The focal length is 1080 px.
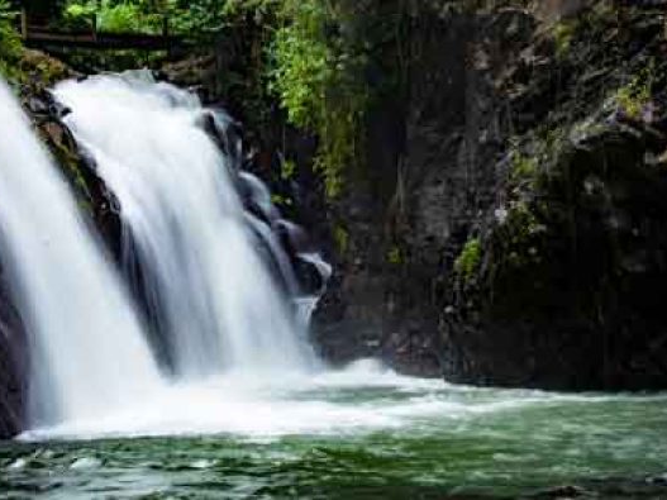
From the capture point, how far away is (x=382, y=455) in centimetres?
743

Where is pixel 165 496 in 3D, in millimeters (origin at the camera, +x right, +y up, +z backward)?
(-954, -1398, -6123)

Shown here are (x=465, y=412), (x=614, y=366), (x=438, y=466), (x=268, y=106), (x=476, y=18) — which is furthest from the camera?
(x=268, y=106)

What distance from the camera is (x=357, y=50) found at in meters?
15.3

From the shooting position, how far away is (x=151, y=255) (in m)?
14.8

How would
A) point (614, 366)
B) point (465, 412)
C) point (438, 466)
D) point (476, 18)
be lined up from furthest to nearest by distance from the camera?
point (476, 18) → point (614, 366) → point (465, 412) → point (438, 466)

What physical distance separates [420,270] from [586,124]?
3985mm

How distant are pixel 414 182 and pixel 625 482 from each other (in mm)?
9206

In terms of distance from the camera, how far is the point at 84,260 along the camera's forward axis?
12233mm

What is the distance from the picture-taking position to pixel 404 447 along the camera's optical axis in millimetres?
7780

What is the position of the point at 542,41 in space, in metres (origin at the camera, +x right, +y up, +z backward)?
(2.48, 2.48, -12.94)

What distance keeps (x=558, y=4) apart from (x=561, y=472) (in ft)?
25.4

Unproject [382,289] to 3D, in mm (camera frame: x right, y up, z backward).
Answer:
(709, -564, -15623)

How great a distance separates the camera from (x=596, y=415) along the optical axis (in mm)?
9448

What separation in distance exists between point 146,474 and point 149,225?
852 centimetres

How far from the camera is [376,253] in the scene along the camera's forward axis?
1573 centimetres

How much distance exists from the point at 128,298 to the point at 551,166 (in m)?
5.29

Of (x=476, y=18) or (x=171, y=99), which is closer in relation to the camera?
(x=476, y=18)

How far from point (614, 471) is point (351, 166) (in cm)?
1019

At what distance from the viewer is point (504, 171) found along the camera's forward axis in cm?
1296

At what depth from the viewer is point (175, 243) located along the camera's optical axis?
15629 millimetres

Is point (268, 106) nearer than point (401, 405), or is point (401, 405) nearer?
point (401, 405)

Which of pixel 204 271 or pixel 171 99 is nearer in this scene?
pixel 204 271
